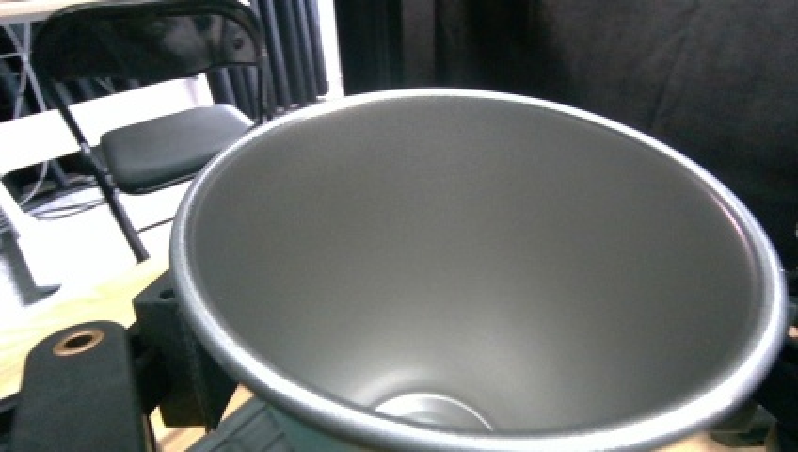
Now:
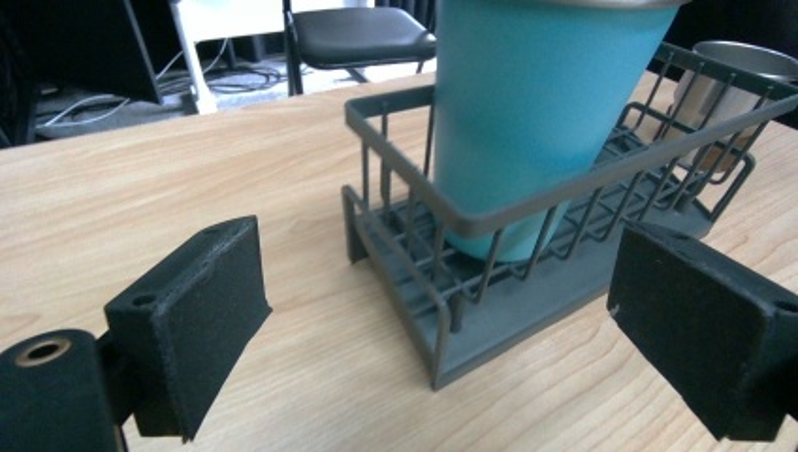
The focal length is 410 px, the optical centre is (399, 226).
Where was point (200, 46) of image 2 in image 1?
[12, 176]
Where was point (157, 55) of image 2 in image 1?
out of view
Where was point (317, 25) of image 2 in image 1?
[131, 143]
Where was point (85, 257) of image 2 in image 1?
out of view
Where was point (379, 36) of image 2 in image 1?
[200, 144]
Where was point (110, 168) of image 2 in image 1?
out of view
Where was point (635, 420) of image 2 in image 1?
out of view
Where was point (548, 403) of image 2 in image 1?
out of view
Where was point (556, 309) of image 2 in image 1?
out of view
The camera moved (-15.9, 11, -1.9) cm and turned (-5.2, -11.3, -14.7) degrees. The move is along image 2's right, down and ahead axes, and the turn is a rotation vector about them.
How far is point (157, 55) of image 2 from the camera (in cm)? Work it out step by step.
In image 1: out of view, so can't triangulate
Depth: about 175.1 cm
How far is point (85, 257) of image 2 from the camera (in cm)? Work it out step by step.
In image 1: out of view, so can't triangulate
Depth: about 24.3 cm
